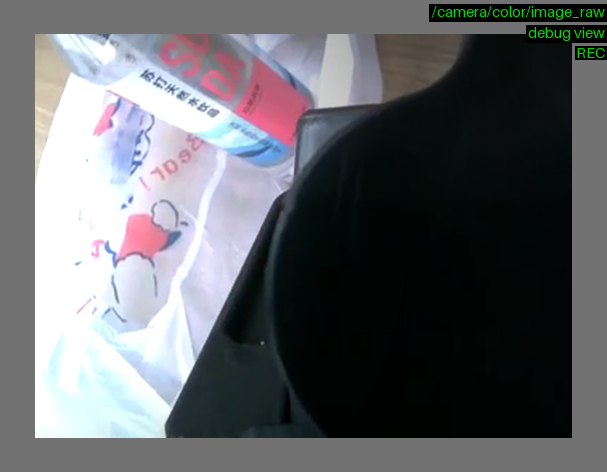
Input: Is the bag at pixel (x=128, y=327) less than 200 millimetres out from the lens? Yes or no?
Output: no
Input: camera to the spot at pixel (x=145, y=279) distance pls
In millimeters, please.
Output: 361 millimetres
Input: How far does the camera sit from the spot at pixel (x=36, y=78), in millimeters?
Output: 531 millimetres
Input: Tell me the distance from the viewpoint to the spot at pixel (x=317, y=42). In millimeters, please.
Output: 320 millimetres
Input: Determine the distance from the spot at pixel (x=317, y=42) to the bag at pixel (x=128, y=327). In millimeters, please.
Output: 254 millimetres
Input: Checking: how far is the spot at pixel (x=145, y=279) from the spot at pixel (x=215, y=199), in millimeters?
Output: 84 millimetres
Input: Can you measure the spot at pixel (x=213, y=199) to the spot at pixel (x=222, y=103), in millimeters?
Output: 140 millimetres
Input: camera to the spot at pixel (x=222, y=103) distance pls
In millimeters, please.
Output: 211 millimetres
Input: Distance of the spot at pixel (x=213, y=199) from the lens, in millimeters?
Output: 343 millimetres
